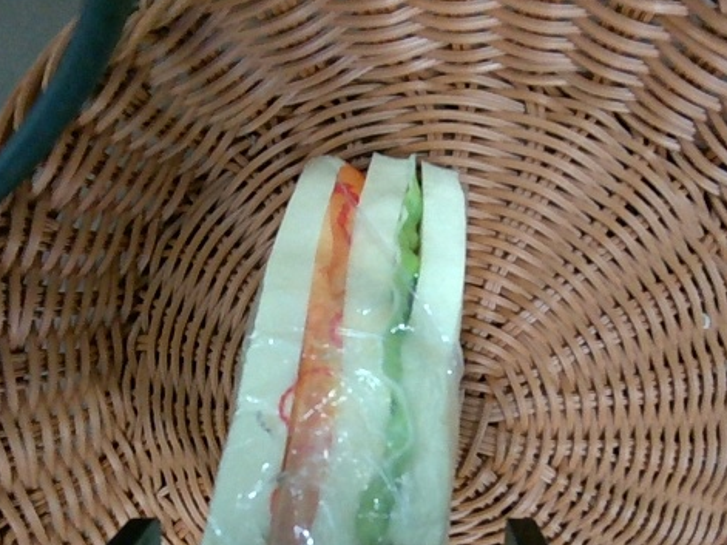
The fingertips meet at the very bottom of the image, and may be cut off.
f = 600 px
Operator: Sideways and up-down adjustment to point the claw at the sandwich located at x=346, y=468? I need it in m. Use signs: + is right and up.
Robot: [+0.005, +0.032]
